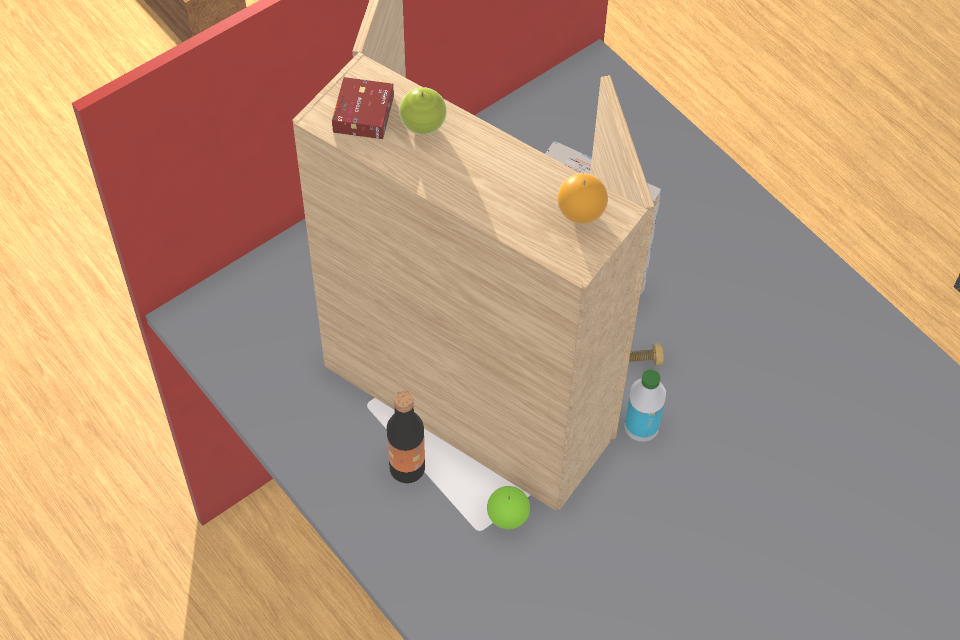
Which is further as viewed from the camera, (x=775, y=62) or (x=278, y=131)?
(x=775, y=62)

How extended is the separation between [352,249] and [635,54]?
2.09 metres

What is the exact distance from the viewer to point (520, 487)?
2753 mm

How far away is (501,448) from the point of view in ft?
8.81

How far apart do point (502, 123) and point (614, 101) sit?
84.5 centimetres

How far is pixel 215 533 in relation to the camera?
363.3 centimetres

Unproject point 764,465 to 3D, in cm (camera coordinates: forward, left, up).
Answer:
(278.5, -47.9, -24.5)

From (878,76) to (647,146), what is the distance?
145.4 cm

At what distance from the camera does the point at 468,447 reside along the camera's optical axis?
108.74 inches

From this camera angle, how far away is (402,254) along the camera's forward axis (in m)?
2.41

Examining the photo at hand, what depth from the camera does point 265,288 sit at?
116.76 inches

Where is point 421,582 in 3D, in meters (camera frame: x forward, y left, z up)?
(2.663, 0.094, -0.423)

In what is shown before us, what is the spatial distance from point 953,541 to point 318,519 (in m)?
1.04

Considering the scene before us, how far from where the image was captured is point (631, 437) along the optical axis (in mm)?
2808

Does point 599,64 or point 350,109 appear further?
point 599,64

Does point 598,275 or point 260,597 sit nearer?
point 598,275

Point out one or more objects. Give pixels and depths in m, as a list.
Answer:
- bottle (645, 407): 2.710 m

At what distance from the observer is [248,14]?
8.388ft
